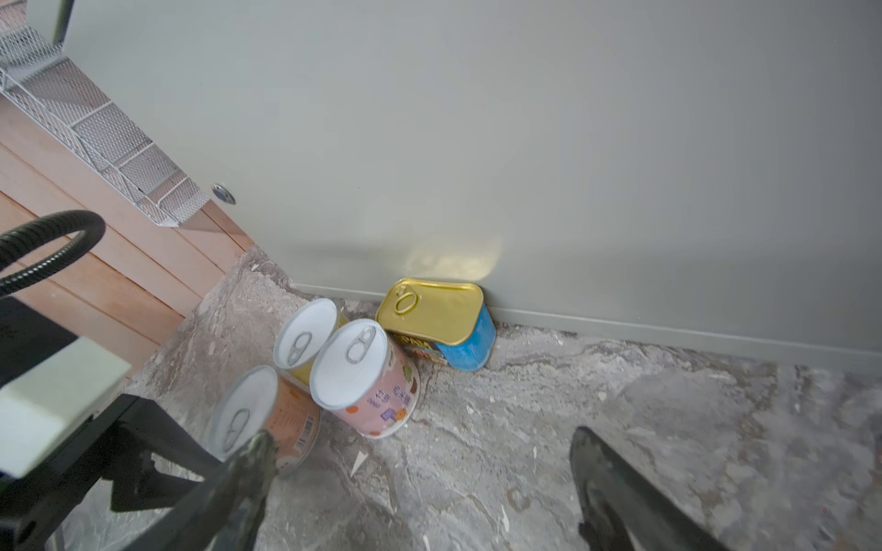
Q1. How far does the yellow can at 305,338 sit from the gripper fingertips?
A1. 23.5cm.

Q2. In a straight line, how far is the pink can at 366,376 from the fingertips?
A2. 14.8cm.

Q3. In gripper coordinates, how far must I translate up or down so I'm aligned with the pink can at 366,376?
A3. Down: 8.6cm.

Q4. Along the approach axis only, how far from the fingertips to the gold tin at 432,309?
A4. 16.1cm.

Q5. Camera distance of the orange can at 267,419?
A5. 25.5cm.

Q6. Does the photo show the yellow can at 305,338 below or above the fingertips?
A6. Above.

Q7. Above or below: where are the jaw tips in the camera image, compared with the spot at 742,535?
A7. Above.

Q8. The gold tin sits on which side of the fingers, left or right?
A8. Right.

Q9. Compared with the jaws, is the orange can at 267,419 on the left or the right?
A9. Left.

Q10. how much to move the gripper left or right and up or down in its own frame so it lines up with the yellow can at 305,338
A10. Left: 10.8cm, then down: 10.4cm.

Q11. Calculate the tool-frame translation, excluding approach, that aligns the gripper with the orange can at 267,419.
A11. Left: 12.3cm, then down: 13.0cm.

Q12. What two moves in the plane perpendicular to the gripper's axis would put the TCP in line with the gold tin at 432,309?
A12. Right: 1.3cm, then down: 6.0cm.

